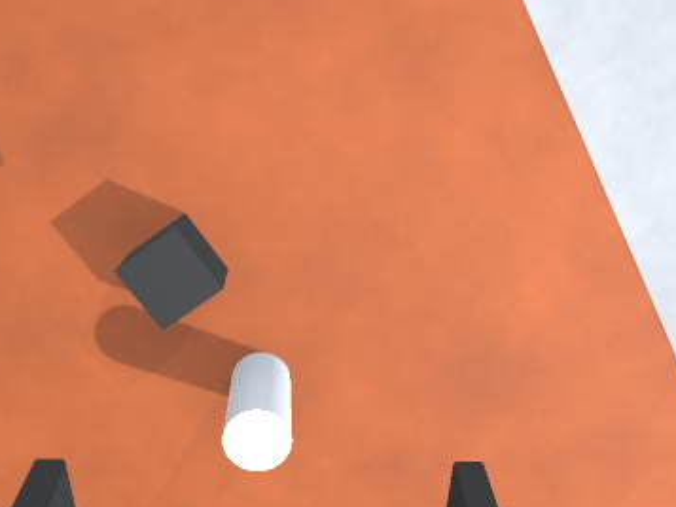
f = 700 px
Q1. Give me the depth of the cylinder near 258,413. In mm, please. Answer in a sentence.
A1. Seen from the camera, the cylinder near 258,413 lies at a depth of 260 mm.

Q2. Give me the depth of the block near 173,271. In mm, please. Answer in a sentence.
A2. Seen from the camera, the block near 173,271 lies at a depth of 272 mm.

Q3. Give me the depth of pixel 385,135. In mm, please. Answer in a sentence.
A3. Seen from the camera, pixel 385,135 lies at a depth of 297 mm.

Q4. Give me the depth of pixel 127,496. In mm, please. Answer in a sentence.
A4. Seen from the camera, pixel 127,496 lies at a depth of 329 mm.

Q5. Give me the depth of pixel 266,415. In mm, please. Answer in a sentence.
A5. Seen from the camera, pixel 266,415 lies at a depth of 260 mm.

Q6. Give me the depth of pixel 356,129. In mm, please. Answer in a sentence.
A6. Seen from the camera, pixel 356,129 lies at a depth of 296 mm.

